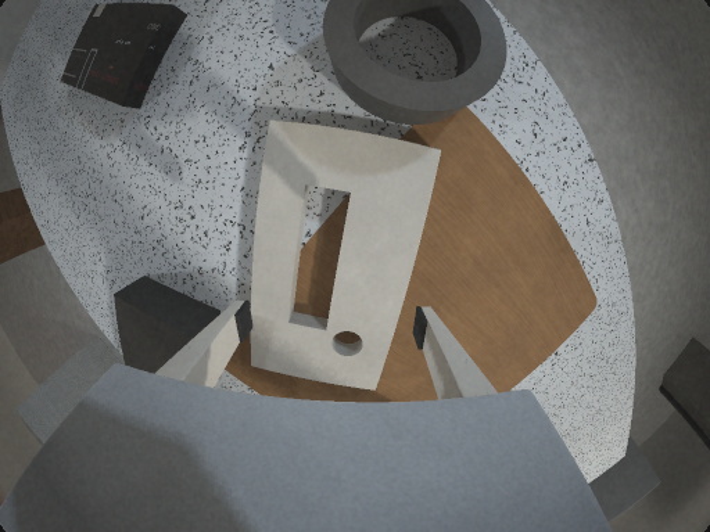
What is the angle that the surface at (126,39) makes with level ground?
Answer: about 0°
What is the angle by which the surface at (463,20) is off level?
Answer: about 90°
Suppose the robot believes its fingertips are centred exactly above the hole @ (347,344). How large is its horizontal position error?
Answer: about 63 mm
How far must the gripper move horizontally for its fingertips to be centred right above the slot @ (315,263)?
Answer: about 19 mm
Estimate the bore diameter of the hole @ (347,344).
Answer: about 25 mm
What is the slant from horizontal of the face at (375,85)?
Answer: about 1°
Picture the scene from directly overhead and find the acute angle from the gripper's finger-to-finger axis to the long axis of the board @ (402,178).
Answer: about 81°
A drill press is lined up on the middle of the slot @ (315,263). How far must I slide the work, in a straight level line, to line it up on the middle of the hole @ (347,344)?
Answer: about 72 mm
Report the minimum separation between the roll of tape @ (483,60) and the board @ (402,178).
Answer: about 14 mm
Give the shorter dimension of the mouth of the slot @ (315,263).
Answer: about 31 mm
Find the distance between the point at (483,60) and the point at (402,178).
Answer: about 94 mm
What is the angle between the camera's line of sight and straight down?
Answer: about 20°
